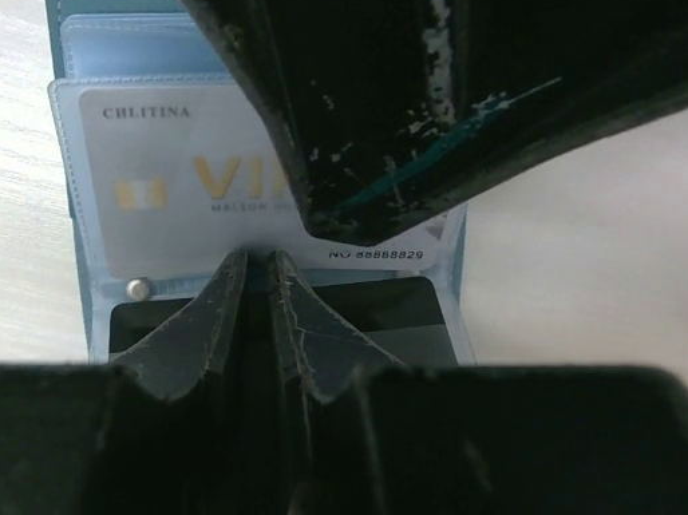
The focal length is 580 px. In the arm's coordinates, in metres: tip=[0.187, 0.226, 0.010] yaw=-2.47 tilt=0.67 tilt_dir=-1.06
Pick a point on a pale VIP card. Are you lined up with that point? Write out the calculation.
Pale VIP card: pixel (188, 177)
Spot straight below the gripper: (256, 261)
Gap right in the image: about -0.018 m
Gap up in the image: about 0.024 m
Image right, in the arm's axes = (cos(yaw), sin(yaw)) = (cos(-2.47), sin(-2.47)) = (-0.783, -0.622)
Image up, in the arm's axes = (-sin(yaw), cos(yaw)) = (0.622, -0.783)
Move = gap right * image right + gap up * image up = -0.018 * (-0.783, -0.622) + 0.024 * (0.622, -0.783) = (0.029, -0.008) m
New position = tip + move = (0.187, 0.226) + (0.029, -0.008) = (0.216, 0.218) m
Distance to move = sqrt(0.029^2 + (-0.008)^2) = 0.030 m
Lined up (within 0.02 m)? 0.030 >= 0.02, so no
